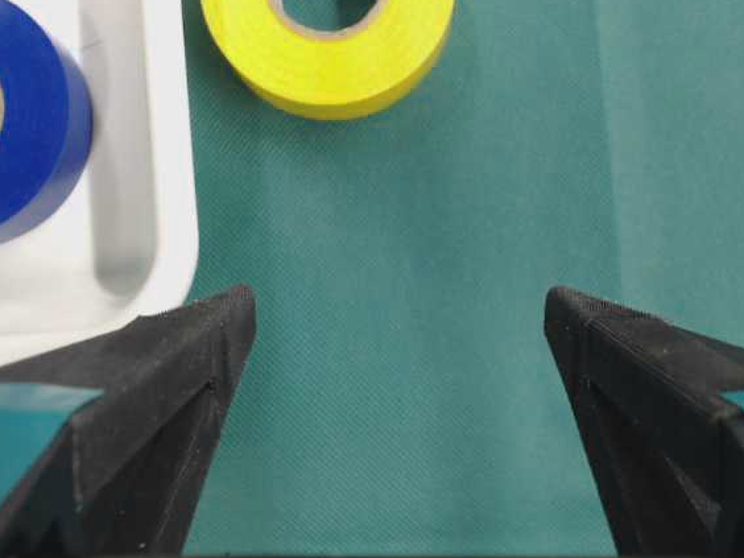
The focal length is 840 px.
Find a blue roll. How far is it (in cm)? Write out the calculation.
Position in the image: (13, 114)
Edges: (30, 16), (30, 230)
Size in the image = 230 - 16 = 214 px
Actual size ≈ 6.0 cm
Distance = focal length × actual size / size in the image = 840 × 6.0 / 214 = 23.6 cm
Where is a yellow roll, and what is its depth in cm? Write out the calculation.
Position in the image: (325, 40)
Edges: (214, 40), (443, 40)
Size in the image = 443 - 214 = 229 px
Actual size ≈ 6.5 cm
Distance = focal length × actual size / size in the image = 840 × 6.5 / 229 = 23.8 cm
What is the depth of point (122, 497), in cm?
13.0
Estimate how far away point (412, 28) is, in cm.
23.7
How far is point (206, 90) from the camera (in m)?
0.26
